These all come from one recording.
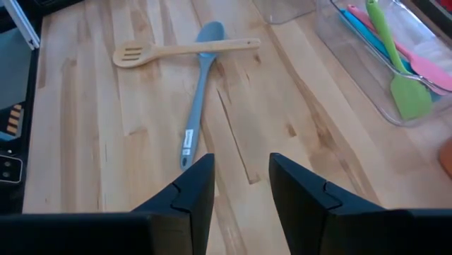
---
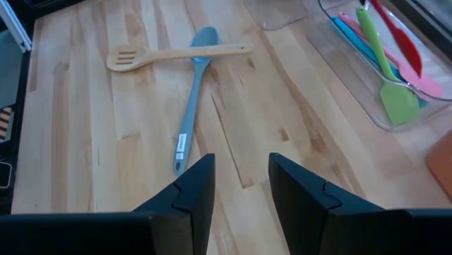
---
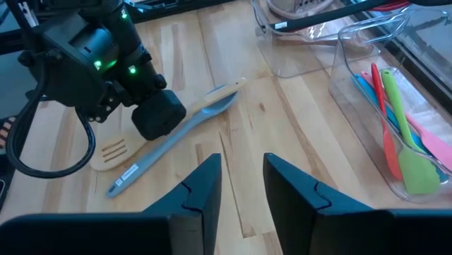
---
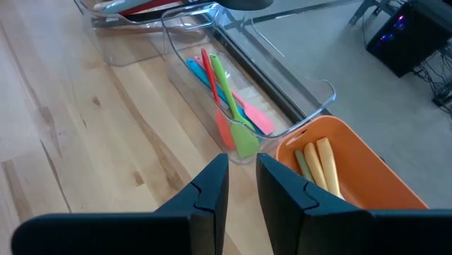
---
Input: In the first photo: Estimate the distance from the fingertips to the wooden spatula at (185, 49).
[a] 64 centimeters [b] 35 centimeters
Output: b
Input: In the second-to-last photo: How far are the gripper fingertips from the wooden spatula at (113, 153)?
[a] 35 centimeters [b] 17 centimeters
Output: a
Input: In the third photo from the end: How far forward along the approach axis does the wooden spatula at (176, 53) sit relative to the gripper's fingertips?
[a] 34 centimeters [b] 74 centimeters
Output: a
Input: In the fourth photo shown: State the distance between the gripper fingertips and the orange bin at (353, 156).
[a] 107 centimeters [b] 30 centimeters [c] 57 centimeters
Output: b
